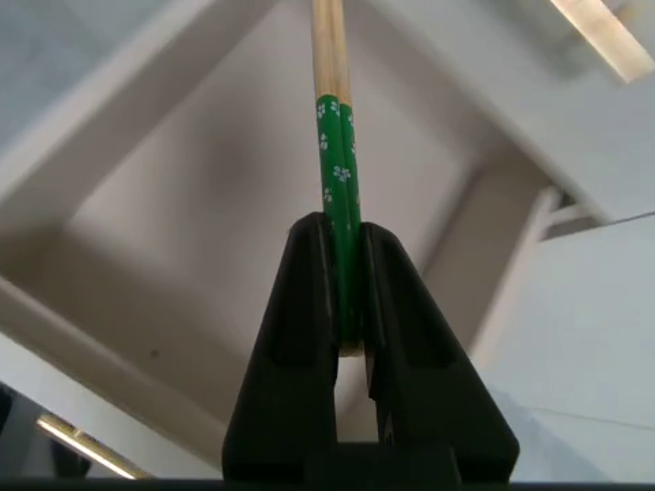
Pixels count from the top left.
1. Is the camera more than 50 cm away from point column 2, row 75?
Yes.
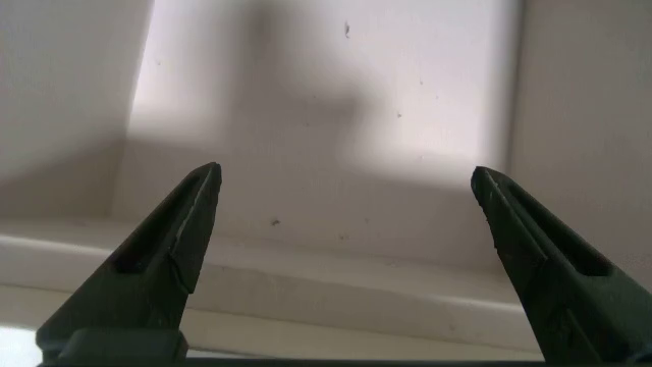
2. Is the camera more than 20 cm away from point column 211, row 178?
No.
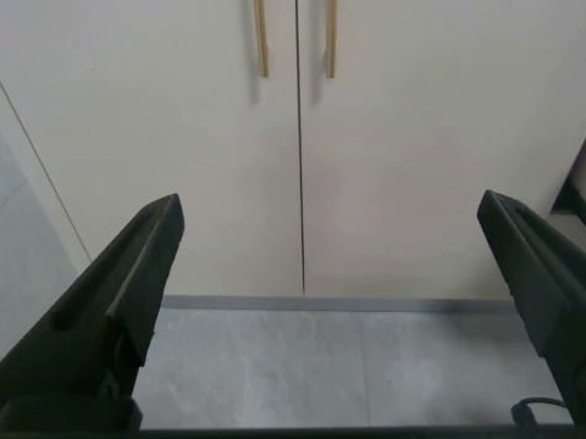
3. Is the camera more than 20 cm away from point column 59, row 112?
Yes.
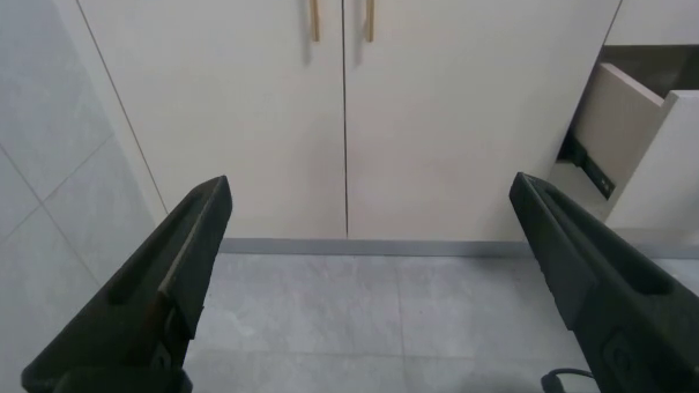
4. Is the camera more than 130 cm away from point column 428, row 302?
No.
